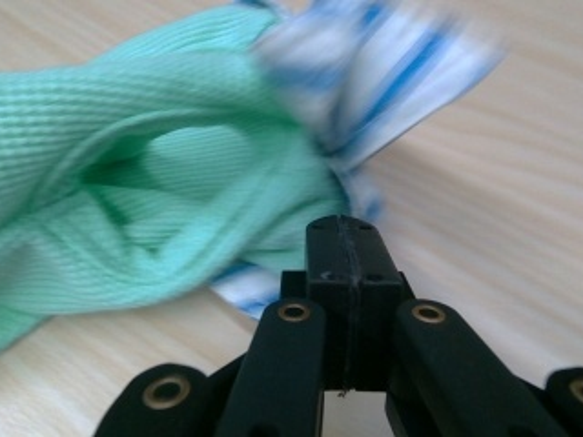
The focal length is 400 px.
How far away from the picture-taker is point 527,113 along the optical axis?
16.3 cm

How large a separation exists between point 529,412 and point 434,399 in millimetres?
12

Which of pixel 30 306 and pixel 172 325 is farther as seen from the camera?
pixel 172 325

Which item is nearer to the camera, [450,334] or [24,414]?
[450,334]

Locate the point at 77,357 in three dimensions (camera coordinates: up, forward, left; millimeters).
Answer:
(-43, 122, 66)

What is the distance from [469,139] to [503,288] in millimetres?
63

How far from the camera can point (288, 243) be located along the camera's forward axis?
0.386 ft

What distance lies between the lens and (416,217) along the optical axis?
0.142 metres

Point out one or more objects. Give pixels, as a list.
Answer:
- white-and-blue striped label (387, 62)

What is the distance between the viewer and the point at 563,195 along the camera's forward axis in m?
0.144

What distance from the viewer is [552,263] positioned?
132 millimetres

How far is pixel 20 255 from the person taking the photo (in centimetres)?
9.6

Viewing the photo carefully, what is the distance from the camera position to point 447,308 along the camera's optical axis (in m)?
0.073

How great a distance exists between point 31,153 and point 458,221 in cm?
13.5

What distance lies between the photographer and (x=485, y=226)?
13.9 cm

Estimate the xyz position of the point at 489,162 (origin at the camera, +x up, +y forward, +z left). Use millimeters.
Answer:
(22, 152, -77)

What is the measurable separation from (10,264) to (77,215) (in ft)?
0.062

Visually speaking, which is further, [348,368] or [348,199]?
[348,199]
